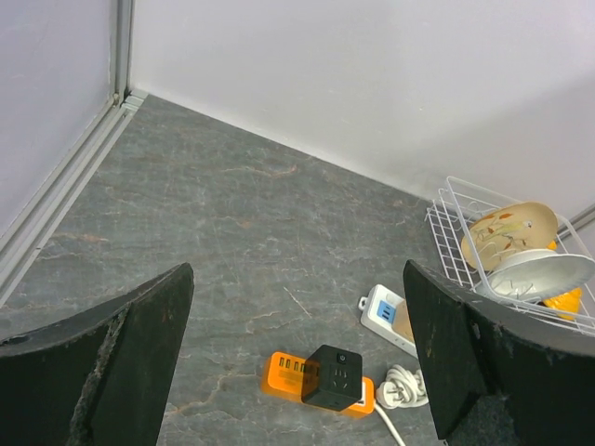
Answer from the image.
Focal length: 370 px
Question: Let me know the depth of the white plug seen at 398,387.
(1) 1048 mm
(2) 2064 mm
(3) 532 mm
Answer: 3

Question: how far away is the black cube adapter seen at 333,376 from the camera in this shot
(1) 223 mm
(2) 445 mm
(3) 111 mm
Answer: 2

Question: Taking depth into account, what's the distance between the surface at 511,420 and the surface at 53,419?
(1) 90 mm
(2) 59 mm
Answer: 1

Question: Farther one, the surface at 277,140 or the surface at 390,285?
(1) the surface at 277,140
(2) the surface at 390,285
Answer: 1

